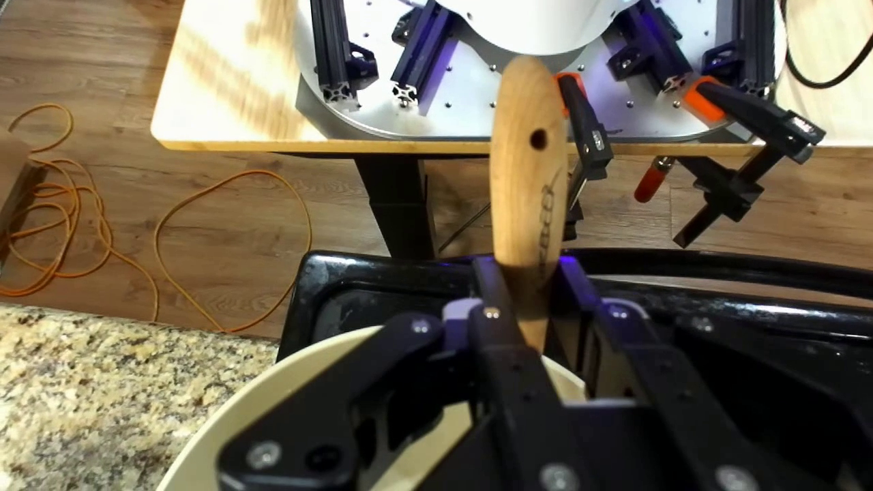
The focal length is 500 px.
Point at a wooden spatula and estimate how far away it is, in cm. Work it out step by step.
Pixel: (528, 137)
Edges: (492, 204), (565, 204)
Size in the image = 565 - 492 = 73 px
Physical size ≈ 2.3 cm
Depth = focal length × physical size / size in the image = 500 × 2.3 / 73 = 15.8 cm
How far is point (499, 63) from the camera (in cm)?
45.5
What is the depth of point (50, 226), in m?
1.445
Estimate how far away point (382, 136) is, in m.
0.444
